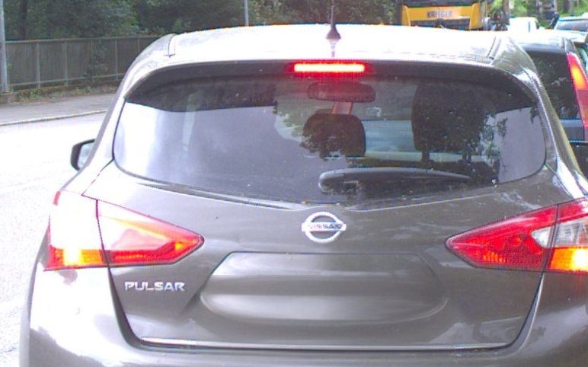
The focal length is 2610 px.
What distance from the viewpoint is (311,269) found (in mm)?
7015

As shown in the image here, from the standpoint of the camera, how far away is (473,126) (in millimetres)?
7304

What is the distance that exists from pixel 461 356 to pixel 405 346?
6.5 inches

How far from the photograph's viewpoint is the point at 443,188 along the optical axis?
7054mm

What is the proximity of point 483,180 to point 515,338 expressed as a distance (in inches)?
17.0

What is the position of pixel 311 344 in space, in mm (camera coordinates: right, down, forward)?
(47, 430, 7060)

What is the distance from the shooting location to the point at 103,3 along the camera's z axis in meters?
62.2

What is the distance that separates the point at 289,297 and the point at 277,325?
0.13 meters

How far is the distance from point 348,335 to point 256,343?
0.82 feet

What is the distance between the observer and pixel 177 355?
707 centimetres

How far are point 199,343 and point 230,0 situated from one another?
63477 millimetres

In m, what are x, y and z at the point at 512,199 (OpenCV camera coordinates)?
(0.60, 0.04, 7.23)

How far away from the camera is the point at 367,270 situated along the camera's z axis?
7.02 metres

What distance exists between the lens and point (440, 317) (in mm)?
6941

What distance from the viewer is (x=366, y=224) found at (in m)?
7.05

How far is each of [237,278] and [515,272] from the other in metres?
0.75

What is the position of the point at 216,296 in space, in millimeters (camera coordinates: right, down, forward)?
(-208, 304, 7057)

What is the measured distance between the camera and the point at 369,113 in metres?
7.15
